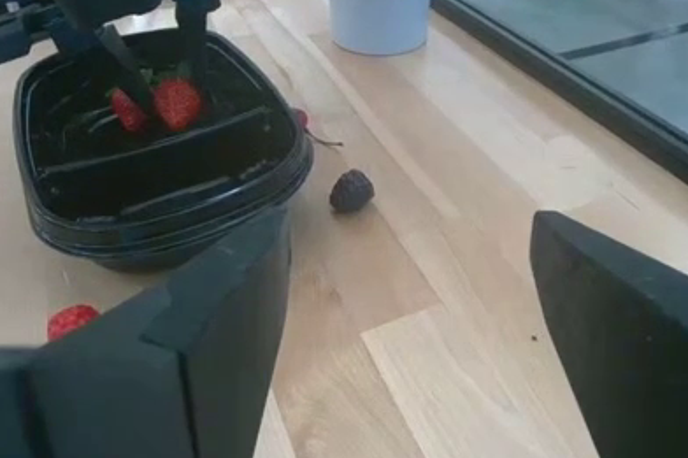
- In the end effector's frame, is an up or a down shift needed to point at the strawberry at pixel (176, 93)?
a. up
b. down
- b
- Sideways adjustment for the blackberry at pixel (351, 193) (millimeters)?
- Left: 13 millimeters.
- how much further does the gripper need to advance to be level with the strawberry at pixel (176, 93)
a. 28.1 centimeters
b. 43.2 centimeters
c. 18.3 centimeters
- a
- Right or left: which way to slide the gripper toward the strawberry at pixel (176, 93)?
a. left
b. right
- a
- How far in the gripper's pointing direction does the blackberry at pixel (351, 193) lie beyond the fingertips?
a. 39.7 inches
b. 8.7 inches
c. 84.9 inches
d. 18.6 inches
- b
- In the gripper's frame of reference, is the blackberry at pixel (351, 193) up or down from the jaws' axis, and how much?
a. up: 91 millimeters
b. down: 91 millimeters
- b
